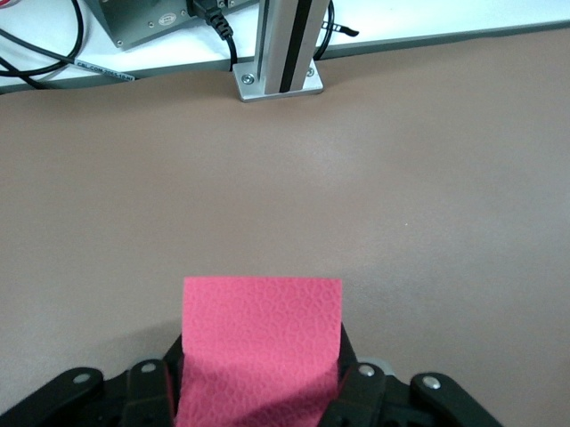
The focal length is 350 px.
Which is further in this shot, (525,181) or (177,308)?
(525,181)

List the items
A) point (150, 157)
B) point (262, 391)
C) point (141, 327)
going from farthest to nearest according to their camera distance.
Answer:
point (150, 157) → point (141, 327) → point (262, 391)

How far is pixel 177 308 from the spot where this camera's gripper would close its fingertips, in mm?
113

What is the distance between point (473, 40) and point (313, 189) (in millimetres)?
282

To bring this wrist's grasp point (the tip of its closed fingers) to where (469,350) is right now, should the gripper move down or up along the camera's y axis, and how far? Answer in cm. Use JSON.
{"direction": "down", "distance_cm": 4.5}

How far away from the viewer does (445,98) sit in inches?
14.10

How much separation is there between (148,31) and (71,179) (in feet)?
0.530

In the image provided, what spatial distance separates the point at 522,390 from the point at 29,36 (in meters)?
0.521

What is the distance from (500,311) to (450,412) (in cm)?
24.0

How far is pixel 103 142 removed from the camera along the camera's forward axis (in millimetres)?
284

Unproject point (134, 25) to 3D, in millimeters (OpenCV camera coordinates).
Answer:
(-142, -179, 319)

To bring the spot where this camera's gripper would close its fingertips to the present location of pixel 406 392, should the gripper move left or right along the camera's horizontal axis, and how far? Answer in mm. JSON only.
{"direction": "right", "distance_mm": 49}

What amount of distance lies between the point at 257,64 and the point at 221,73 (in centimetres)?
3.8

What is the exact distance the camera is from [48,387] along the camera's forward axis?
102 millimetres

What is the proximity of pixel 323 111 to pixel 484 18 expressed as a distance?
0.259 m

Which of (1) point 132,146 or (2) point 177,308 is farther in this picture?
(1) point 132,146

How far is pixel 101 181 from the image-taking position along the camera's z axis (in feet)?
0.899

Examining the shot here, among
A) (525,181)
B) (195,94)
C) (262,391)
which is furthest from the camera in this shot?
(525,181)

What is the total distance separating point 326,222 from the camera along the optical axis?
11.49 inches

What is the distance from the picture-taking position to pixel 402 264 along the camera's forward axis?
29.0cm

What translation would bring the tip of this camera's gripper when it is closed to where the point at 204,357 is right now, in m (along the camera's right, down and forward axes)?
(-0.018, -0.015, -0.048)

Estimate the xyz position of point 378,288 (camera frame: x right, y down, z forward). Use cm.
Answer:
(7.3, 5.8, 28.0)

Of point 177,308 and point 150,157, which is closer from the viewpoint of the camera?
point 177,308

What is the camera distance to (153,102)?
0.993 ft

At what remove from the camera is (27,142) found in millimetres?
275

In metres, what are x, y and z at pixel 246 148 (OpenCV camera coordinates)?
(-0.036, -0.061, 0.302)

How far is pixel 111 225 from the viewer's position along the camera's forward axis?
264mm
